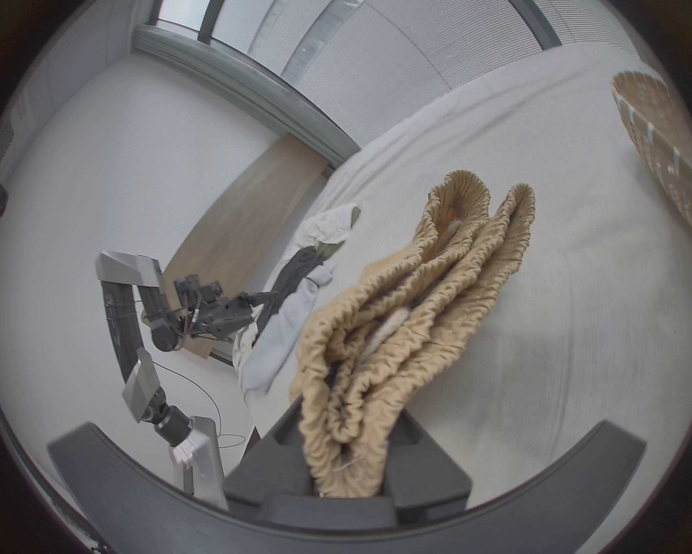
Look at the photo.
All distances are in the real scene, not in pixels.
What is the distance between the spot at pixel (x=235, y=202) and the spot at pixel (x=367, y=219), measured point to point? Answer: It comes to 862 mm.
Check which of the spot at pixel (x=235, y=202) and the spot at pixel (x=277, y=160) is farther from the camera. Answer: That's the spot at pixel (x=277, y=160).
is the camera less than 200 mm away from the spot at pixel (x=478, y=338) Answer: Yes.
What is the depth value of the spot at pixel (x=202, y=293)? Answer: Close to 297 mm.
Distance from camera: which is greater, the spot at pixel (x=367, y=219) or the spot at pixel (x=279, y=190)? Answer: The spot at pixel (x=279, y=190) sits farther back.
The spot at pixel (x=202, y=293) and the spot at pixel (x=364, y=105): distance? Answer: Close to 1329 mm.
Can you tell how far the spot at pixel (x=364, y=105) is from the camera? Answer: Depth: 913 mm.
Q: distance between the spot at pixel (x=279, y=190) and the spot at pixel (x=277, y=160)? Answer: Close to 238 mm.
